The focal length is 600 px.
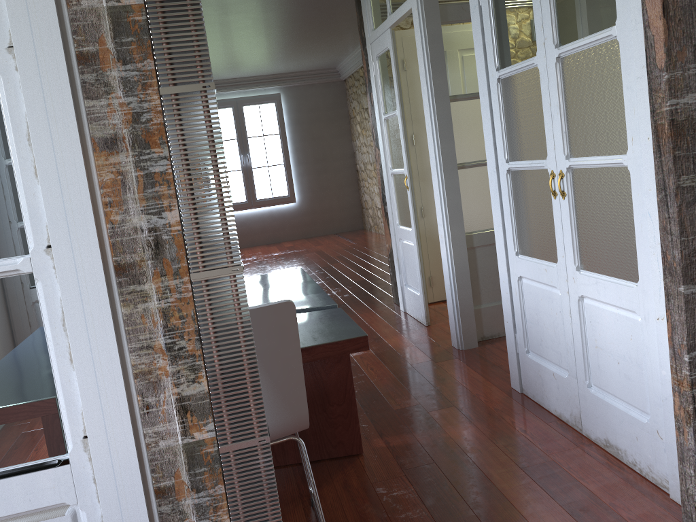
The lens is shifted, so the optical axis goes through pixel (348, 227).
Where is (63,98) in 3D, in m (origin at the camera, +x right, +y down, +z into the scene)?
(-0.59, -0.27, 1.25)

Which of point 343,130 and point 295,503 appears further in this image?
point 343,130

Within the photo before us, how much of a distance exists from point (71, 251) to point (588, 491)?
193 centimetres

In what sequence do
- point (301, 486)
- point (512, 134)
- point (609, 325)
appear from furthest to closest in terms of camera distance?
point (512, 134) → point (301, 486) → point (609, 325)

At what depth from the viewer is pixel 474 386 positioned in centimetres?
326

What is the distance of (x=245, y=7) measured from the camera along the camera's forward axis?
6194 millimetres

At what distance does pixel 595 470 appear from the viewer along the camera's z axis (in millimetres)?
2298

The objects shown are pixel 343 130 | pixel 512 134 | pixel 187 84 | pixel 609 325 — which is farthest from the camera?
pixel 343 130

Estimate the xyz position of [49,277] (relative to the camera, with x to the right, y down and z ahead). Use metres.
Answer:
(-0.64, 0.11, 1.28)

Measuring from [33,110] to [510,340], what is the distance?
8.27 feet

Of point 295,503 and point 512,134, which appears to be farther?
point 512,134

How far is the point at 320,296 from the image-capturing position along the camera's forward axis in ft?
9.66

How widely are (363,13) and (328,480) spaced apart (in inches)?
141

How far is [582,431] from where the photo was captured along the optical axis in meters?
2.58

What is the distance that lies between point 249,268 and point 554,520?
6.80m

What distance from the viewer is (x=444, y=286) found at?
514 cm

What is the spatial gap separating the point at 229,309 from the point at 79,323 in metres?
0.32

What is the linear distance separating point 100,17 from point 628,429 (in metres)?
2.21

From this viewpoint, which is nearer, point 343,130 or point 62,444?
point 62,444

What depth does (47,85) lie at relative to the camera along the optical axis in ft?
4.08

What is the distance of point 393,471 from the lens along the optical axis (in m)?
2.49

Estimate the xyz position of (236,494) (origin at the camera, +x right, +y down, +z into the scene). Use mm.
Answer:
(-252, 603, 1358)

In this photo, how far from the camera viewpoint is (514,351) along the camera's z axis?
121 inches
